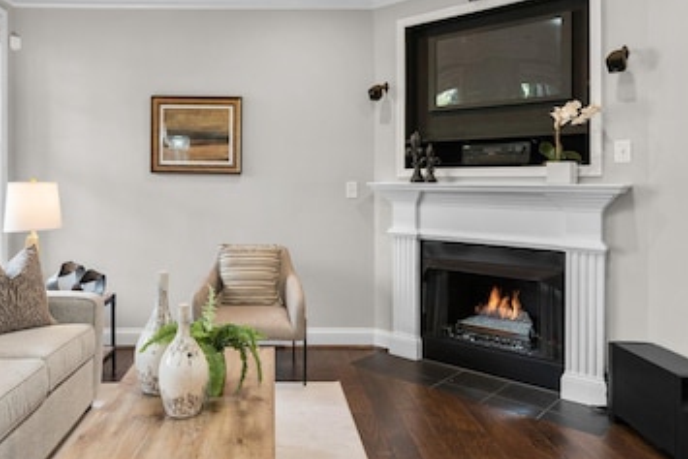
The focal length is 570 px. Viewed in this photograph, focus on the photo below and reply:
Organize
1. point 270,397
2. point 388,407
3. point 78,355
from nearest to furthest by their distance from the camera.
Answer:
point 270,397, point 78,355, point 388,407

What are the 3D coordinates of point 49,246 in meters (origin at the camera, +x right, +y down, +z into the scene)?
(-2.22, 0.13, 4.06)

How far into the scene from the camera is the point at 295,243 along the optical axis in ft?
14.1

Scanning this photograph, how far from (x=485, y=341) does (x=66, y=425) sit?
256 cm

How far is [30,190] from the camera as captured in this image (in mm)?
3343

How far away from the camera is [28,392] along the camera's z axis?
2152 millimetres

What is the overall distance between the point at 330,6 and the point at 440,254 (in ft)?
6.45

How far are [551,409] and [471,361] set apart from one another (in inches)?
25.4

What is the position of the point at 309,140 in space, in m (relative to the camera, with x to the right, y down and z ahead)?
(-0.28, -0.68, 4.23)

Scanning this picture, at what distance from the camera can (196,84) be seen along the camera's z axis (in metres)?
4.09

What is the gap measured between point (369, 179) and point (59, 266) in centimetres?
240

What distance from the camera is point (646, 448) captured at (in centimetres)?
297

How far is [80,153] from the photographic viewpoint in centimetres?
401

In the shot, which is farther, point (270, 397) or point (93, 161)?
point (93, 161)

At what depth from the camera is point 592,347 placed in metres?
3.47

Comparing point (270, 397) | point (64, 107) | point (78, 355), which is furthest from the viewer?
point (64, 107)

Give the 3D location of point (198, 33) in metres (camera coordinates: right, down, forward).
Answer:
(-1.09, -1.47, 4.05)

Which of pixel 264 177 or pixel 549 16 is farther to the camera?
pixel 264 177

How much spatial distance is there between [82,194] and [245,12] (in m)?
1.83

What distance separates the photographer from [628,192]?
3.34 metres

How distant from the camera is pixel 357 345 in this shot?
4.38 m

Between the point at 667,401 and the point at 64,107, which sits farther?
the point at 64,107

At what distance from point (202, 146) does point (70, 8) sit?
4.67 feet
